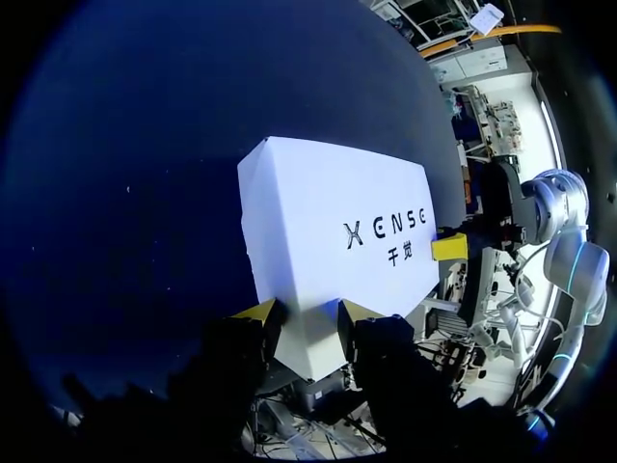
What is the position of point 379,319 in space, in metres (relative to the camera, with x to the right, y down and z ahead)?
(0.030, 0.041, 0.079)

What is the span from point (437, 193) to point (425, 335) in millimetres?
1658

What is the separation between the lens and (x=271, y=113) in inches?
5.47

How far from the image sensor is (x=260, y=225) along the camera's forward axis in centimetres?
10.8

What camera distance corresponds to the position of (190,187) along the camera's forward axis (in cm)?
10.8

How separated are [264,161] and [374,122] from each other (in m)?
0.18

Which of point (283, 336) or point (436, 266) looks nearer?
point (283, 336)

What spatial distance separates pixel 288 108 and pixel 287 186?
9.5 cm

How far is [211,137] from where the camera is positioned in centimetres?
11.4

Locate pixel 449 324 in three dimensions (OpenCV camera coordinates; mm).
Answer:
(1276, 898, 1376)

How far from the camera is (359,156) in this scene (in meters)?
0.13

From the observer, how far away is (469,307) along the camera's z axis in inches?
36.56

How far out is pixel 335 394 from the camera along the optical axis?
0.76 meters

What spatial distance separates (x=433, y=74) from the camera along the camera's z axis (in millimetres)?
476

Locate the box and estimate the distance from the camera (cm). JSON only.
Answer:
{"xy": [328, 232], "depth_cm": 10.6}

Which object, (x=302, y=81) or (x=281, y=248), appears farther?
(x=302, y=81)

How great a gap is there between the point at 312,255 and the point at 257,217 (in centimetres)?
3.7

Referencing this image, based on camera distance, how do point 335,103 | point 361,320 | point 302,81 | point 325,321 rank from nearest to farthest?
point 361,320
point 325,321
point 302,81
point 335,103
